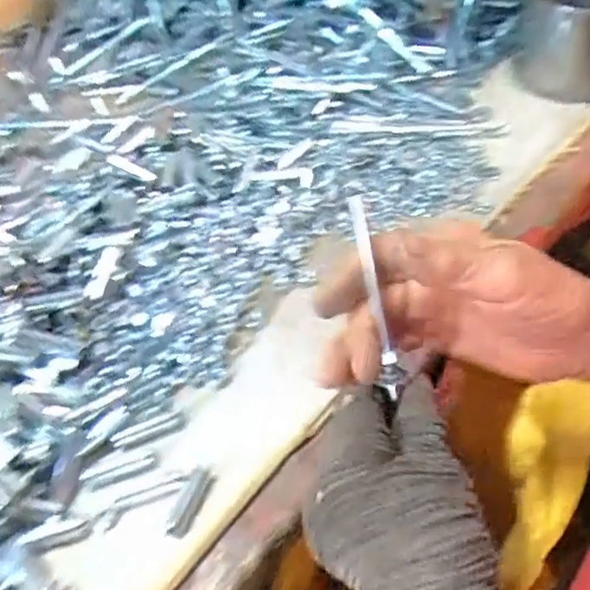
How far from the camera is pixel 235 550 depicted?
34.4cm

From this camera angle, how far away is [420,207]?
52.4 cm

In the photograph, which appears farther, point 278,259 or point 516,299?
point 278,259

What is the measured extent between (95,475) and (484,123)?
470 millimetres

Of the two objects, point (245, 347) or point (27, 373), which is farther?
point (245, 347)

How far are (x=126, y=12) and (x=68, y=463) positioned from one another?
0.500 m

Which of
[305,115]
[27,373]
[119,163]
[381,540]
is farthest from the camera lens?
[305,115]

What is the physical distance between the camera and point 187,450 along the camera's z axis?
1.263 feet

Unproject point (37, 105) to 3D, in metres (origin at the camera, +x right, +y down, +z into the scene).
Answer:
(-0.255, -0.188, 0.605)

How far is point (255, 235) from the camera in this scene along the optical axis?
1.593 ft

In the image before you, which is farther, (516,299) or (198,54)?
(198,54)

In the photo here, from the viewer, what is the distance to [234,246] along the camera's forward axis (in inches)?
18.99

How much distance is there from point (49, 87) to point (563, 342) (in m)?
0.566

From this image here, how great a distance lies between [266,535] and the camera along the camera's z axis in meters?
0.351

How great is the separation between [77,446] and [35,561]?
6.8cm

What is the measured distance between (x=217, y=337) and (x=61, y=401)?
110 mm

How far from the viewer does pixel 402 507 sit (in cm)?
27.0

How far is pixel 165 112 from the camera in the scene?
1.824ft

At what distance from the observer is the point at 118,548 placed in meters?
0.347

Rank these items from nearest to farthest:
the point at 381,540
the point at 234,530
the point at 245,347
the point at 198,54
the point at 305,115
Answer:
the point at 381,540 → the point at 234,530 → the point at 245,347 → the point at 305,115 → the point at 198,54

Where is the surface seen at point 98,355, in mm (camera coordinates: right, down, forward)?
(-133, 41, 411)

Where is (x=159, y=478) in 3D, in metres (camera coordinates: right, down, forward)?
(-0.082, 0.112, 0.372)

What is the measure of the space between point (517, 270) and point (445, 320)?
0.061 meters
